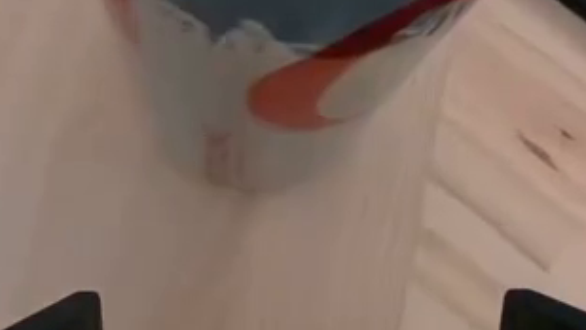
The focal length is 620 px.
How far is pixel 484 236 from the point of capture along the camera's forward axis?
1.108 ft

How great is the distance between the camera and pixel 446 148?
346mm

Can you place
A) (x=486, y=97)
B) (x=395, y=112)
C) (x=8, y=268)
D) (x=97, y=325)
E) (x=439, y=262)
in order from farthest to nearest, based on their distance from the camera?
(x=486, y=97) → (x=439, y=262) → (x=395, y=112) → (x=8, y=268) → (x=97, y=325)

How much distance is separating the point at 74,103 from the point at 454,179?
0.739 feet

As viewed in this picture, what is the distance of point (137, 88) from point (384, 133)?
7.5cm

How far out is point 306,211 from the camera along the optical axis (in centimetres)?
18.0

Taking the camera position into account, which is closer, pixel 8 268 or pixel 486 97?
pixel 8 268

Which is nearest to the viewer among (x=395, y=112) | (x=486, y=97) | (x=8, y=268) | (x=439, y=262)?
(x=8, y=268)

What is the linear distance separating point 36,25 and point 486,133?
0.822 feet

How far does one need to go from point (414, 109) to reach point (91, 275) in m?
0.107

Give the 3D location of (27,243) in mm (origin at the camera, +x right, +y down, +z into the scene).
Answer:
(-76, 22, 168)

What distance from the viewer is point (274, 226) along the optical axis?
0.178 m

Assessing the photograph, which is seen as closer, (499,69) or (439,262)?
(439,262)

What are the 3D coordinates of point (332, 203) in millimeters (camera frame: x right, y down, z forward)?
(11, 12, 181)

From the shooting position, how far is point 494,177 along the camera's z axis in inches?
13.61

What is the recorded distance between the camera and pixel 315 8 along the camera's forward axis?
81 millimetres

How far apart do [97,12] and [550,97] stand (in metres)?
0.269

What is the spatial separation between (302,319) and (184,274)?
1.42 inches

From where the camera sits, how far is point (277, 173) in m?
0.164

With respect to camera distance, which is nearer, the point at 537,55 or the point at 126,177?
the point at 126,177

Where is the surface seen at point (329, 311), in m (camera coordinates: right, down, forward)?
(0.010, 0.042, 0.175)

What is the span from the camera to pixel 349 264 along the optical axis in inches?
7.02

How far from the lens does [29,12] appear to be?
0.599 feet
